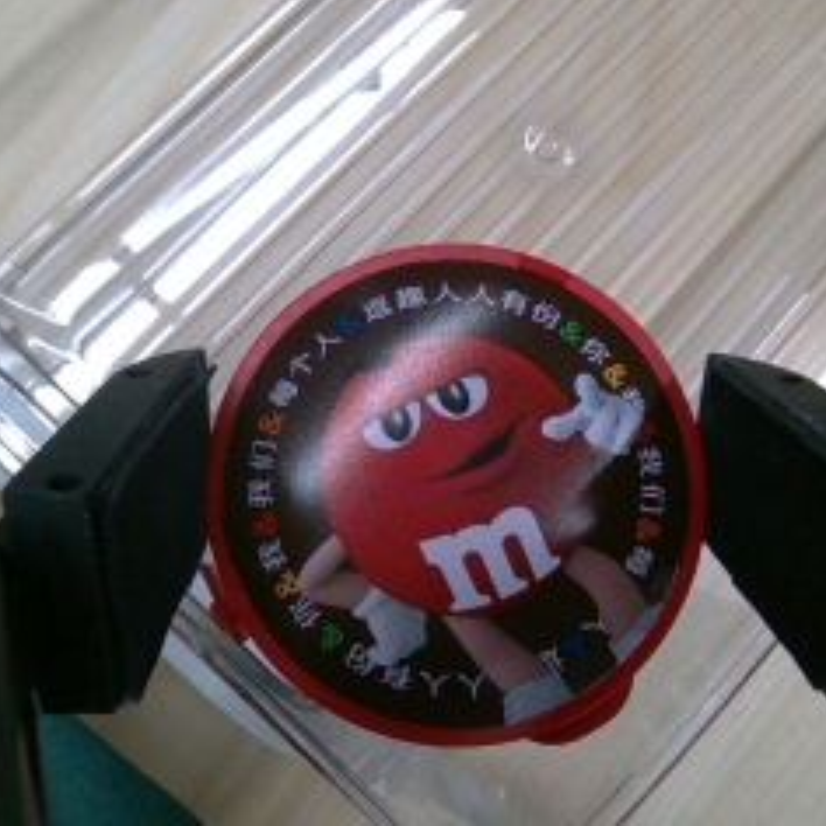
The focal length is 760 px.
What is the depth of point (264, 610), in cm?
8.6
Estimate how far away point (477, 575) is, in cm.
8.5
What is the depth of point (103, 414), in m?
0.084
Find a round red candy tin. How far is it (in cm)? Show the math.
Location: (460, 467)
Edge pixels: (456, 246), (456, 743)
Span in pixels = 743 - 246 = 497 px
Actual span ≈ 5.7 cm
Depth = focal length × actual span / span in pixels = 760 × 5.7 / 497 = 8.7 cm
